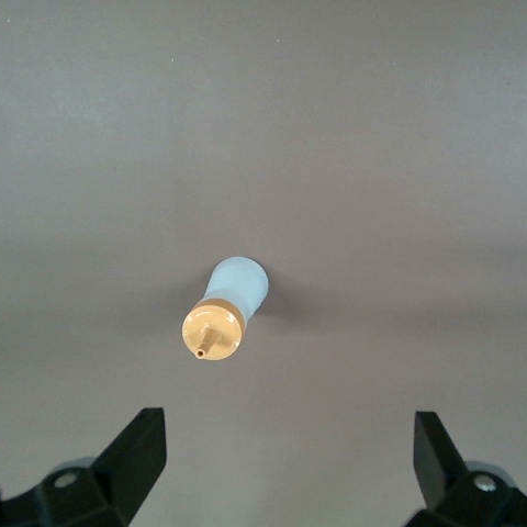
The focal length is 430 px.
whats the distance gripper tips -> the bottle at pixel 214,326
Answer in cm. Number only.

22.4

